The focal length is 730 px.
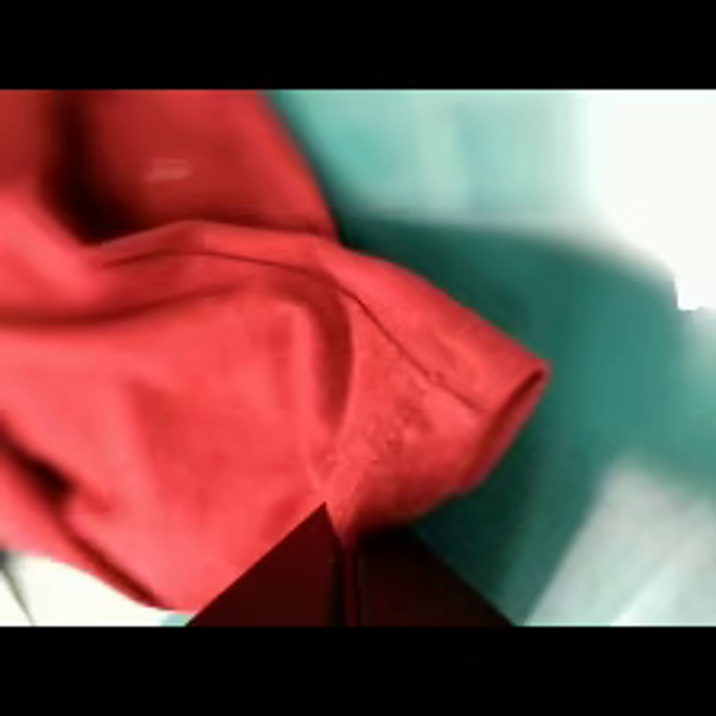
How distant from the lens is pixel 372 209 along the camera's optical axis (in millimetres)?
182

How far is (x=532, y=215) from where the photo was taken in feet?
0.51

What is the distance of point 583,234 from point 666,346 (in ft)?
0.09

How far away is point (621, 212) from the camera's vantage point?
0.14m

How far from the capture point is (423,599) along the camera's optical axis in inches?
4.42

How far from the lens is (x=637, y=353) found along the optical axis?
15.0 cm

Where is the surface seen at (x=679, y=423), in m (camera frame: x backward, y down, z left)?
(-0.149, 0.005, -0.075)

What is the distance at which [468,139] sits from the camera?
6.24 inches

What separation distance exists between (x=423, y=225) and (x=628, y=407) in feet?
0.20

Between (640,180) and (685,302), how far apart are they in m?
0.02

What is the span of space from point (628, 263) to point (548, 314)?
0.068ft

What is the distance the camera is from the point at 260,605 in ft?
0.37

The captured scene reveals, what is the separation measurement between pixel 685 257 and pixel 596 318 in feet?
0.07

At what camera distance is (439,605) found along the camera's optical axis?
11.0 centimetres

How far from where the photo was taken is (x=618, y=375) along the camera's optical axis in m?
0.15

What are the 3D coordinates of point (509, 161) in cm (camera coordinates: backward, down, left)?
(-15.4, -5.0, -4.2)

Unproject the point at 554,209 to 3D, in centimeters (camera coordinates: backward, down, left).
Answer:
(-15.1, -3.9, -5.0)

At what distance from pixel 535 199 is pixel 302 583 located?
9.2 cm
